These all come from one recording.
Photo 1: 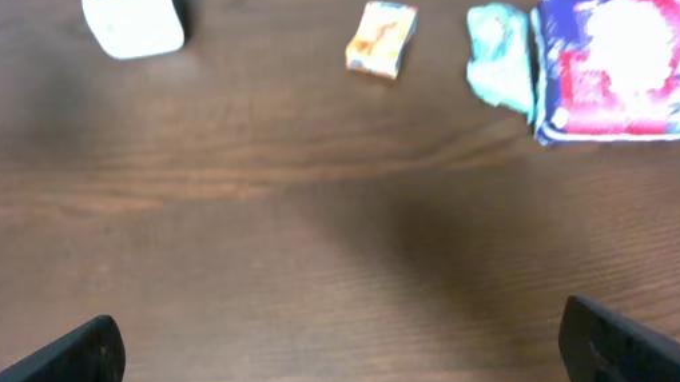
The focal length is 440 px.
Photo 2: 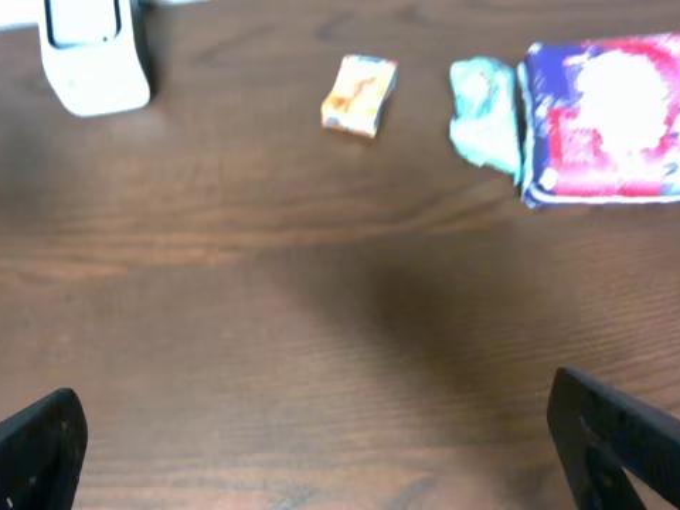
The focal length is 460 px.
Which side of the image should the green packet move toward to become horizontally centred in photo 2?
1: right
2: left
2
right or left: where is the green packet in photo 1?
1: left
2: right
2
